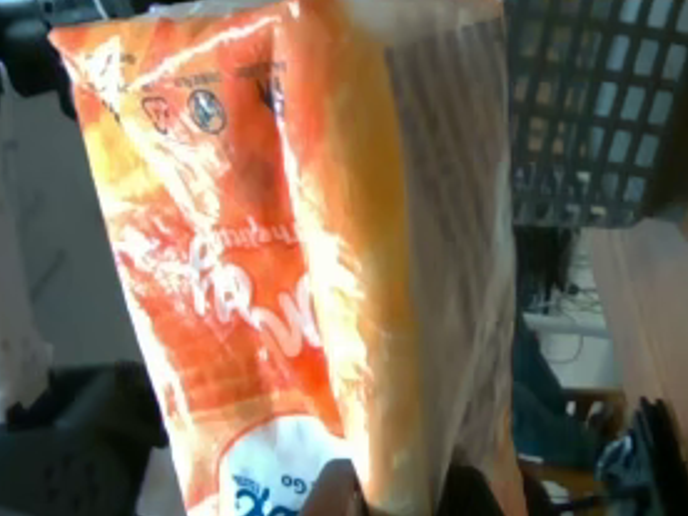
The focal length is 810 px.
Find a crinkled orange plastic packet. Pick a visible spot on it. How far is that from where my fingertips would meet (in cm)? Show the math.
Where the fingertips would meet: at (425, 504), depth ≈ 9.5 cm
Crinkled orange plastic packet: at (292, 113), depth ≈ 8.1 cm
Ahead = object depth − fingertip depth = 8.1 − 9.5 = -1.4 cm
Right of the fingertips ≈ -1.3 cm
Down from the fingertips ≈ -4.4 cm
Distance = √(ahead² + right² + down²) = √((-1.4)² + (-1.3)² + (-4.4)²) = 4.8 cm
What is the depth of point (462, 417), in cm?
9.2
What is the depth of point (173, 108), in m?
0.093
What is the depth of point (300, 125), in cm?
8.0
